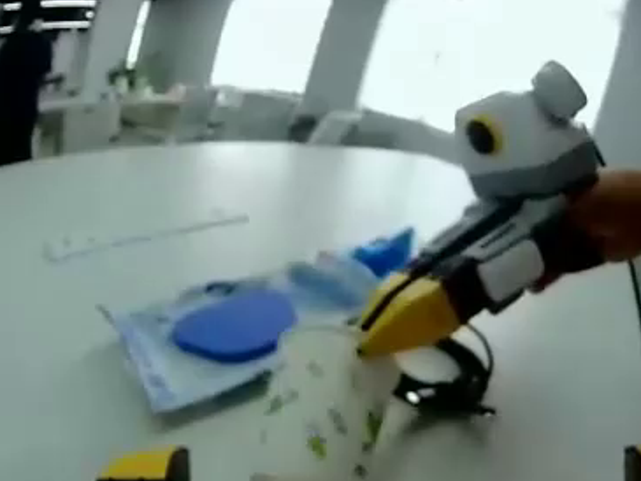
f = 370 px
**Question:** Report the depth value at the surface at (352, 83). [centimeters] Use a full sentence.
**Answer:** The camera sees the surface at (352, 83) at a depth of 288.3 centimeters.

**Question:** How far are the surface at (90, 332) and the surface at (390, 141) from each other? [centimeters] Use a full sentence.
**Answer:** The distance from the surface at (90, 332) to the surface at (390, 141) is 269.7 centimeters.

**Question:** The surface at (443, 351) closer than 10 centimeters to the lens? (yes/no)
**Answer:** No

